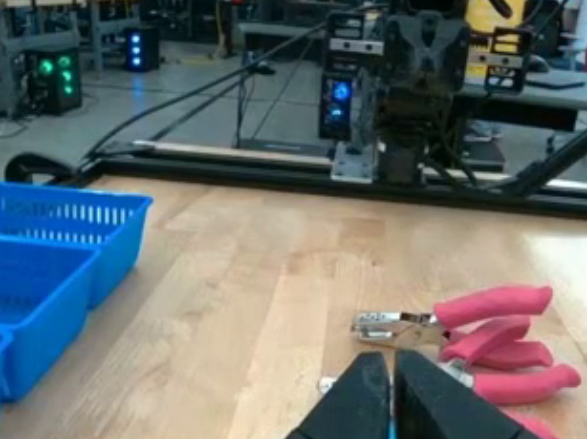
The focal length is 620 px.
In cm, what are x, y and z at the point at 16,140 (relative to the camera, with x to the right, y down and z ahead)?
(-161.1, -45.6, 373.8)

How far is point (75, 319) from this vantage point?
41.0 cm

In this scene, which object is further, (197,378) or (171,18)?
(171,18)

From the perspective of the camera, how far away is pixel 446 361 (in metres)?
0.41

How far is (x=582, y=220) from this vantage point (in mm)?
717

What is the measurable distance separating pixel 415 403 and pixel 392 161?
0.68 metres

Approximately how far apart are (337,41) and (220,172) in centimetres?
25.7

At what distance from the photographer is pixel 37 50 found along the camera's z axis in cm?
397.4

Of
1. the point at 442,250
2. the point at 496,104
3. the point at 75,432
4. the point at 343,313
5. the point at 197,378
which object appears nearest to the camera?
the point at 75,432

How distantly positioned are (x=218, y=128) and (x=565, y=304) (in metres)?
3.18

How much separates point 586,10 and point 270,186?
437.8 centimetres

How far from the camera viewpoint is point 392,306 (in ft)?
1.62

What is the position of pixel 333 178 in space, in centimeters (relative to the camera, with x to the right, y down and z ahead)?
(5.0, -4.9, 76.0)

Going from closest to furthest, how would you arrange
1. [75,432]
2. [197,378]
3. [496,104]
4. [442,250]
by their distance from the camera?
[75,432], [197,378], [442,250], [496,104]

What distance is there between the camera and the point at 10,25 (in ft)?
13.28

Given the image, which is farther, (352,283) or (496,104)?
(496,104)

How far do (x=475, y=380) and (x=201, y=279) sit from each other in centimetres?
24.5

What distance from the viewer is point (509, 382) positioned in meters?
0.37

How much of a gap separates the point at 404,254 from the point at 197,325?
0.23 meters

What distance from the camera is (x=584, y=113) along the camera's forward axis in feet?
4.08

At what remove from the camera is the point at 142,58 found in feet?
14.52

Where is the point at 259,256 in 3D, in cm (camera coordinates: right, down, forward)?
(-3.1, 3.5, 57.1)

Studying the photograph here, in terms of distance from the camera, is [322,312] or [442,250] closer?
[322,312]
